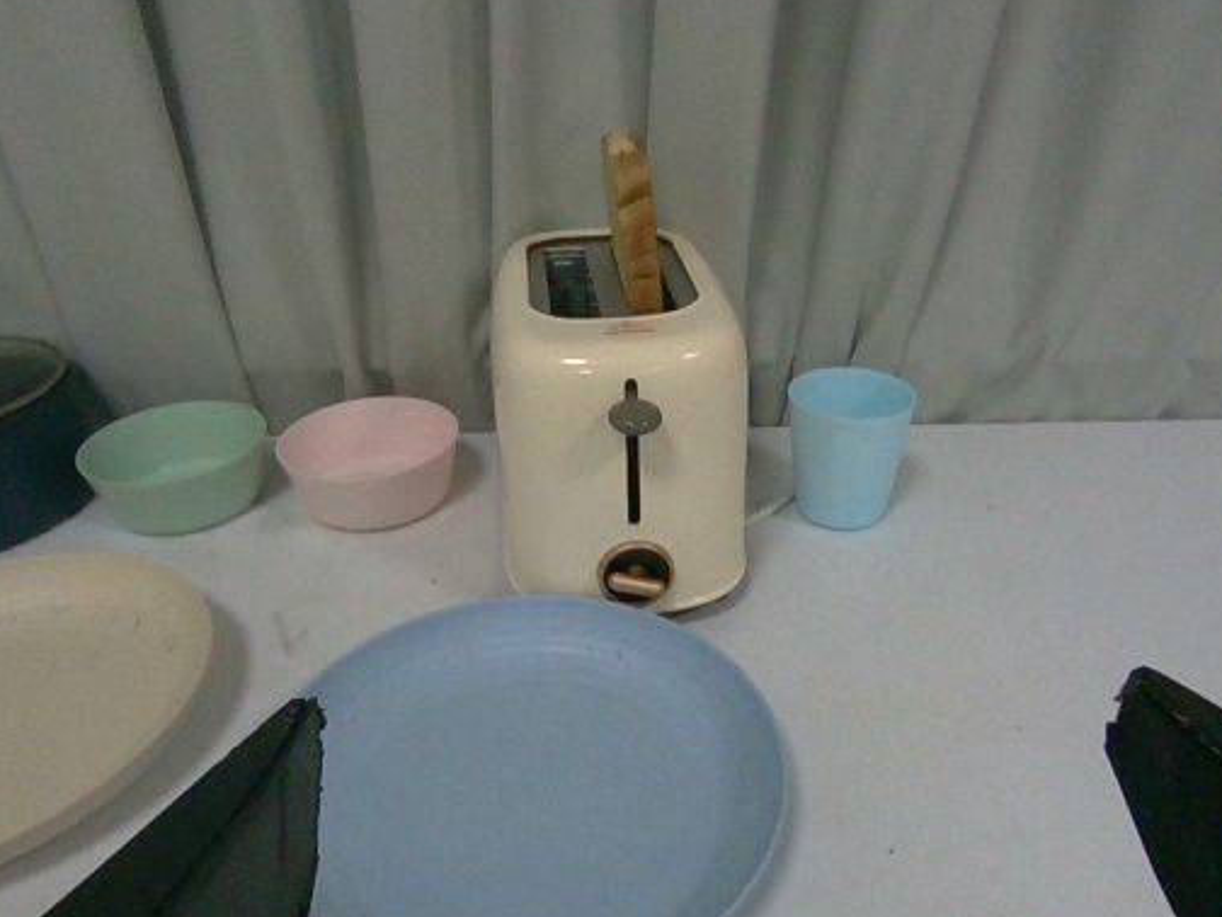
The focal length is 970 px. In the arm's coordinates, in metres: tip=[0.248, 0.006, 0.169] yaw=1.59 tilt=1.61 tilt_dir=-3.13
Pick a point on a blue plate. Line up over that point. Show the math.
Blue plate: pixel (529, 794)
Going straight down, the gripper lands: below the picture
Offset right in the picture ≈ -0.046 m
Offset up in the picture ≈ 0.232 m
Picture right, in the arm's axes = (cos(yaw), sin(yaw)) = (cos(1.59), sin(1.59)) = (-0.019, 1.000)
Picture up, in the arm's axes = (-sin(yaw), cos(yaw)) = (-1.000, -0.019)
Move = offset right × picture right + offset up × picture up = -0.046 × (-0.019, 1.000) + 0.232 × (-1.000, -0.019) = (-0.231, -0.050) m
Target = tip + move = (0.248, 0.006) + (-0.231, -0.050) = (0.017, -0.044) m
Distance to move = √((-0.231)² + (-0.050)²) = 0.236 m
Lined up to begin with (within 0.02 m)? 0.236 ≥ 0.02, so no
